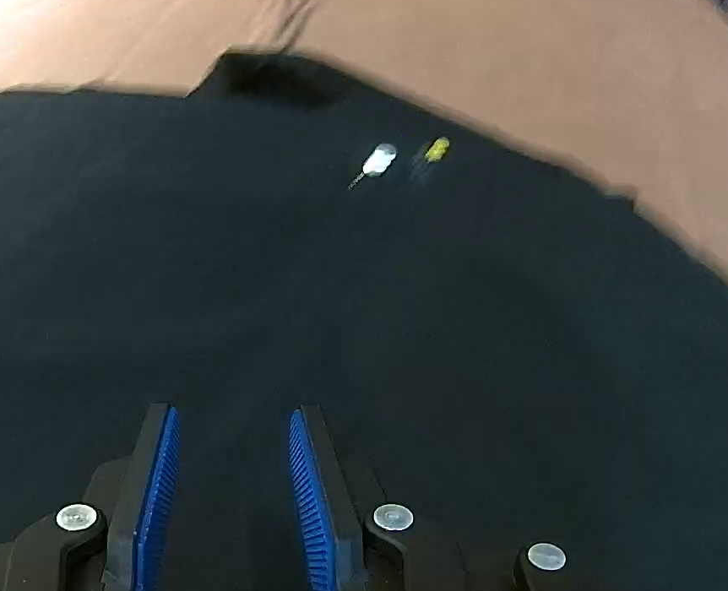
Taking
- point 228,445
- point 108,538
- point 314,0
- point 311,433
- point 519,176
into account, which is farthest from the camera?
point 314,0

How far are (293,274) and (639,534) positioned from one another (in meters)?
0.170

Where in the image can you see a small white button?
(381,158)

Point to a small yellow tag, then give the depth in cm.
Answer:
(434,151), 26.1 cm

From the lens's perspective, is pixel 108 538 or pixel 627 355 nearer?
pixel 108 538

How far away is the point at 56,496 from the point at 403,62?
312 millimetres

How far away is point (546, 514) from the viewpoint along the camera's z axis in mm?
168

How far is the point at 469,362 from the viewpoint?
197mm

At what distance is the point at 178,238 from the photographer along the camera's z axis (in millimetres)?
214

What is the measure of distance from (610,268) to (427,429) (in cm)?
11.8

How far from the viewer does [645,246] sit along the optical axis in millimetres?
239

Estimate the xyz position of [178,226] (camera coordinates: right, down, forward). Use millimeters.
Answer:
(-78, -30, 217)

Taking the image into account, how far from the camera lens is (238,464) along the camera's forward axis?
0.168m

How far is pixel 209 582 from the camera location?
145 mm

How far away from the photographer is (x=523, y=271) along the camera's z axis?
222 mm

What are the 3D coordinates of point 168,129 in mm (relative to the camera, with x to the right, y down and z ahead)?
(-97, -86, 251)

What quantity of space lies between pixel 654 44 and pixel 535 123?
0.228m

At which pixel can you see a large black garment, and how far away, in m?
(240,293), 0.203 m

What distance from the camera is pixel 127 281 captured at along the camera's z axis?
0.654ft

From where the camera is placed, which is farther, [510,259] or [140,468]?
[510,259]
